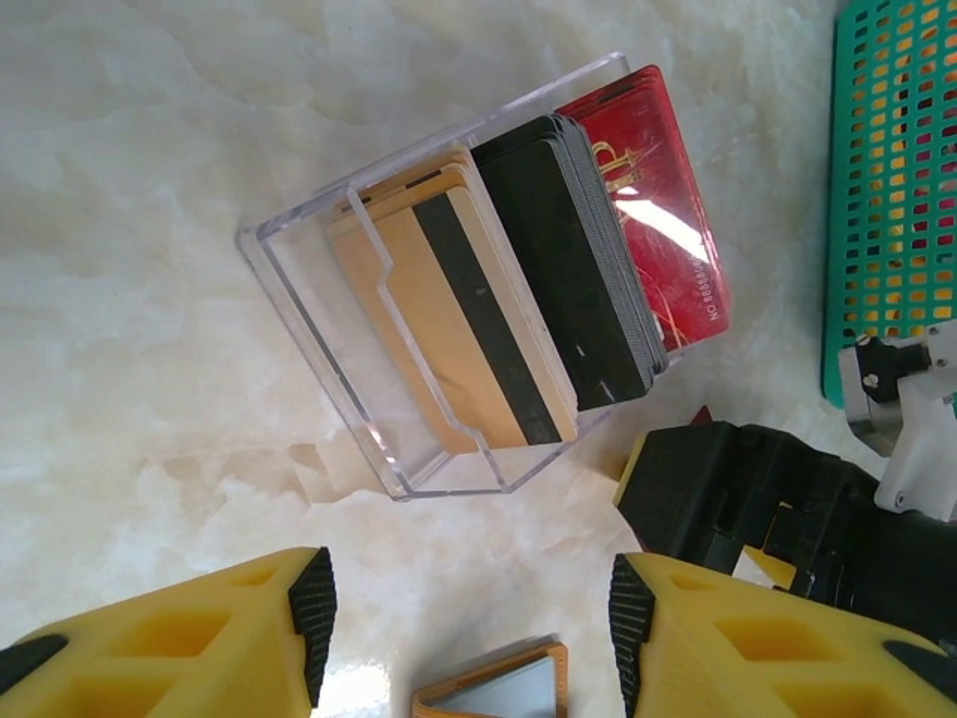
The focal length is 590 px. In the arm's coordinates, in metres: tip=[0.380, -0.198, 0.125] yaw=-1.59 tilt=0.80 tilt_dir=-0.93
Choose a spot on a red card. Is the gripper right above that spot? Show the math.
Red card: pixel (630, 120)
Spot straight below the gripper: (248, 475)
Error right in the image ≈ 0.093 m
Error up in the image ≈ 0.110 m
Image right, in the arm's axes = (cos(yaw), sin(yaw)) = (cos(-1.59), sin(-1.59)) = (-0.019, -1.000)
Image up, in the arm's axes = (-sin(yaw), cos(yaw)) = (1.000, -0.019)
Move = error right × image right + error up × image up = 0.093 × (-0.019, -1.000) + 0.110 × (1.000, -0.019) = (0.108, -0.095) m
Target = tip + move = (0.380, -0.198) + (0.108, -0.095) = (0.488, -0.293) m
Length of the move = √(0.108² + (-0.095)²) = 0.144 m
Lined up (within 0.02 m)? 0.144 ≥ 0.02, so no
